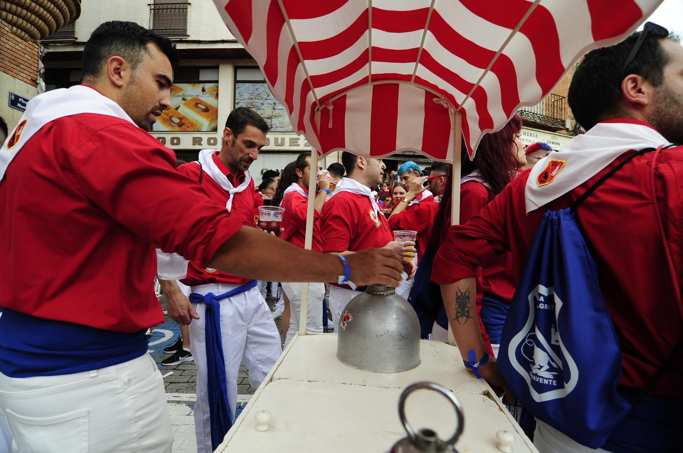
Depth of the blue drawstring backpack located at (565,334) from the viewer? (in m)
Approximately 0.858 m
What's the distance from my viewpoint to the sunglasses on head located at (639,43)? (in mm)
Approximately 952 mm
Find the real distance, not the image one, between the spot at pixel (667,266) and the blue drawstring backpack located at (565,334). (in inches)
Approximately 8.0 in
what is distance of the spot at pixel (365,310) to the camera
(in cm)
Approximately 117.7 cm
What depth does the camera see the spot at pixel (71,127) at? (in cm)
Approximately 89.9 cm
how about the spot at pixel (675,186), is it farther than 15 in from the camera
Yes
